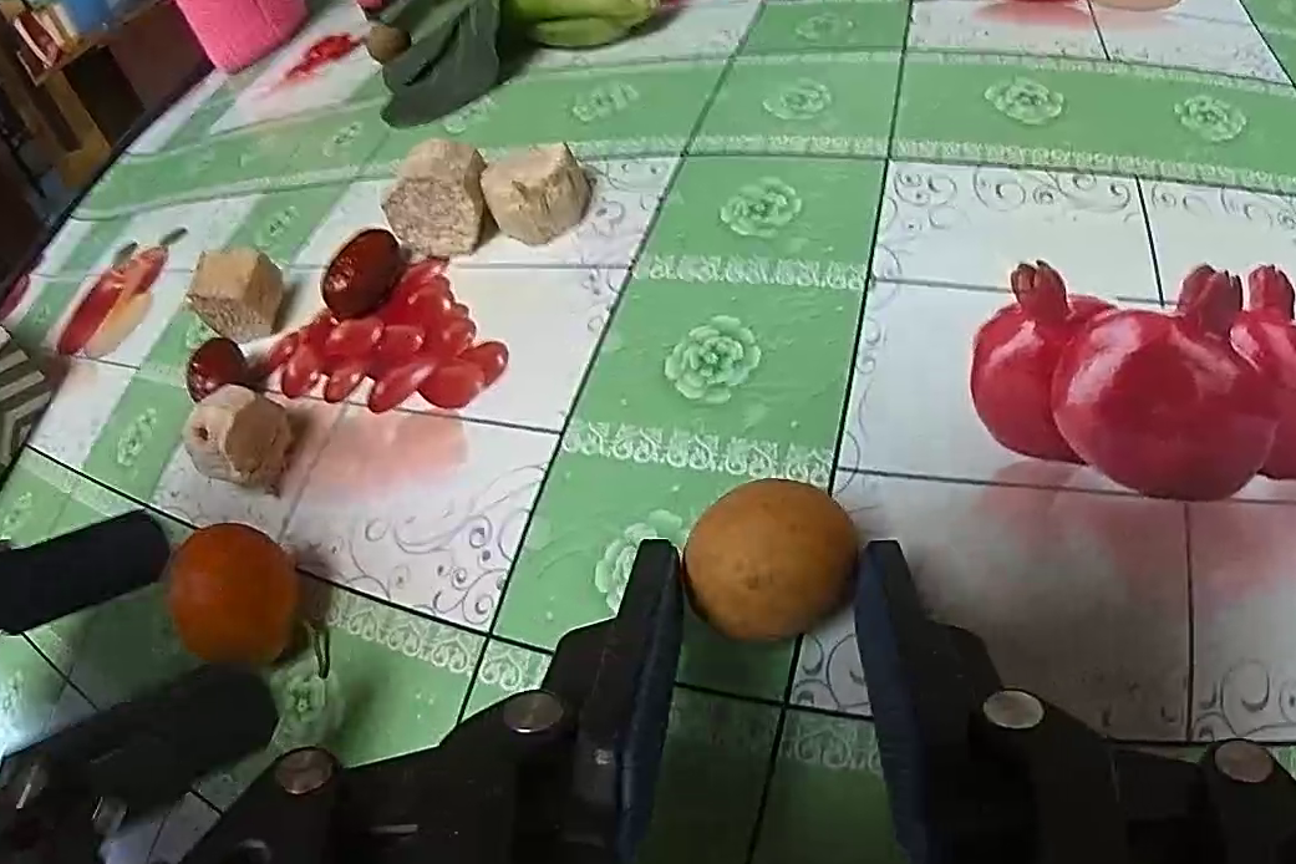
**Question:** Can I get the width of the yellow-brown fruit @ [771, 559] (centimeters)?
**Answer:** 2.7cm, roughly.

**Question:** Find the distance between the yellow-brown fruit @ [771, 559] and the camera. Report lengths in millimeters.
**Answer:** That's 111mm.

